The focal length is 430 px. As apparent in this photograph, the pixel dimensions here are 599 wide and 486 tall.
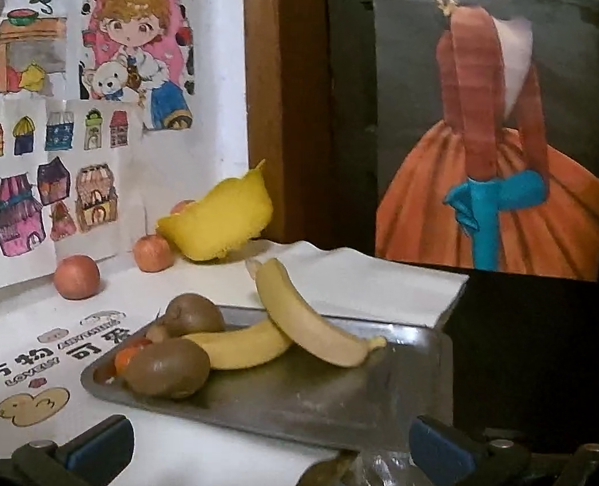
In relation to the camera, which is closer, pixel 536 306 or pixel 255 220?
pixel 255 220

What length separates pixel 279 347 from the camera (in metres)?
0.38

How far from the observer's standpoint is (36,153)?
0.52 m

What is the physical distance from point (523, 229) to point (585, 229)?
17.3 centimetres

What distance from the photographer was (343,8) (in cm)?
91.2

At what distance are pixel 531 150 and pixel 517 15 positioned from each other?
33.4cm

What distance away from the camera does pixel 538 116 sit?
858 millimetres

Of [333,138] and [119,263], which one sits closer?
[119,263]

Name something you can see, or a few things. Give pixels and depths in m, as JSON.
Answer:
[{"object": "steel tray", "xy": [324, 397], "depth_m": 0.317}, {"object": "yellow bowl", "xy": [217, 220], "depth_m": 0.640}]

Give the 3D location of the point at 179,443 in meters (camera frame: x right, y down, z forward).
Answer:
(-0.082, 0.135, 0.260)

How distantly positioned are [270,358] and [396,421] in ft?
0.45

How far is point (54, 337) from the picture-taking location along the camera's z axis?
42.4 cm

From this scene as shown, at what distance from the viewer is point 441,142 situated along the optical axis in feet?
3.06

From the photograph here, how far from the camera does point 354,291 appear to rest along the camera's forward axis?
0.57m

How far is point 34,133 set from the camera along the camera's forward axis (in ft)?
1.66

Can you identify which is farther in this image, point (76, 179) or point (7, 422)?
point (76, 179)

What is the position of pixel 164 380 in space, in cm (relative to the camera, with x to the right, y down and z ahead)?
(-9.9, 9.9, 29.1)

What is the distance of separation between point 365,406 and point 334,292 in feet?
0.90
